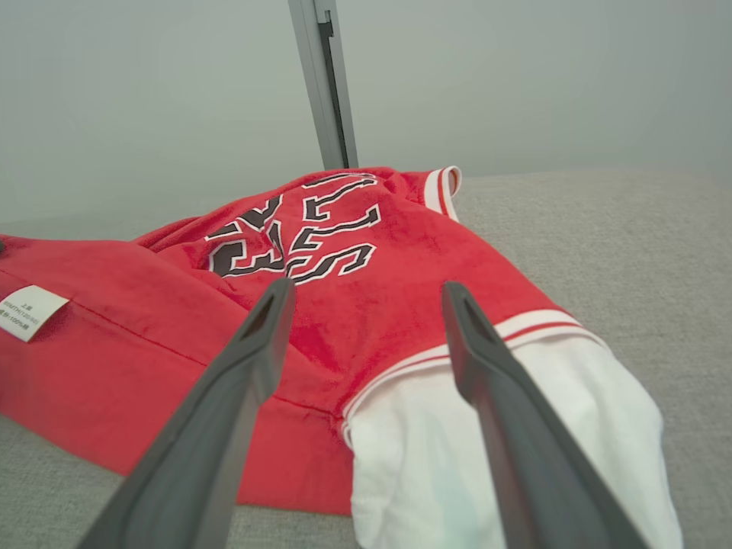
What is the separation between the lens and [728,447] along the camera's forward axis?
15.4cm

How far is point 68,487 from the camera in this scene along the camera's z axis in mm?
177

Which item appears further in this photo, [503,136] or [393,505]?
[503,136]

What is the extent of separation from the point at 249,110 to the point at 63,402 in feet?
1.82

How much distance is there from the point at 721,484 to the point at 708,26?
0.64m

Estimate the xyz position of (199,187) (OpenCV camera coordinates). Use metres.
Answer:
(-0.325, -0.171, 0.730)

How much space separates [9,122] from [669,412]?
102.5 cm

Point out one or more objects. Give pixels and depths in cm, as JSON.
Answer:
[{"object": "sleeve", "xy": [435, 447], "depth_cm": 13.1}]

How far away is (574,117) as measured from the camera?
58.3 cm

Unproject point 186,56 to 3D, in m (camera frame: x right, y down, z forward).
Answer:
(-0.284, -0.346, 0.581)

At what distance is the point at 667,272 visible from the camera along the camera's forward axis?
23.7 cm

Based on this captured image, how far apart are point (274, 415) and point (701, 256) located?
29.3 centimetres

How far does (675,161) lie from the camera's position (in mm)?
603

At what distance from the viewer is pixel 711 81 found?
1.720 feet

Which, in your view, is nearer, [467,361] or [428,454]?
[467,361]

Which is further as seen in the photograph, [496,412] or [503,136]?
[503,136]

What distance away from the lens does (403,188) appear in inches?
10.18

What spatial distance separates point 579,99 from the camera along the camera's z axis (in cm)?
56.7
